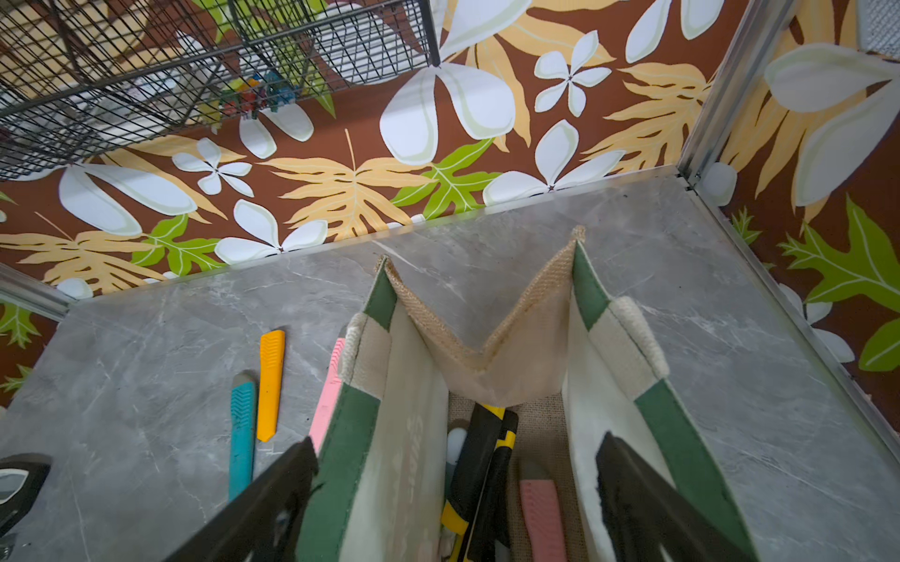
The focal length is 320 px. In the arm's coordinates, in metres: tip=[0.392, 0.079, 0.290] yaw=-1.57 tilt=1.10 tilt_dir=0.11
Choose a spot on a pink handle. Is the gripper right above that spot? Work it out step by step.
Pink handle: at (539, 490)
Going straight down, the gripper lands at: (504, 505)
Error right in the picture ≈ 0.034 m
Error up in the picture ≈ 0.012 m
Picture right, in the arm's axes = (cos(yaw), sin(yaw)) = (cos(-1.57), sin(-1.57)) = (0.001, -1.000)
Picture up, in the arm's axes = (-sin(yaw), cos(yaw)) = (1.000, 0.001)
Move = error right × picture right + error up × picture up = 0.034 × (0.001, -1.000) + 0.012 × (1.000, 0.001) = (0.012, -0.034) m
Goal = tip + move = (0.392, 0.079) + (0.012, -0.034) = (0.404, 0.045) m
Distance to move = √(0.012² + (-0.034)²) = 0.036 m
Lined up (within 0.02 m)? 0.036 ≥ 0.02, so no
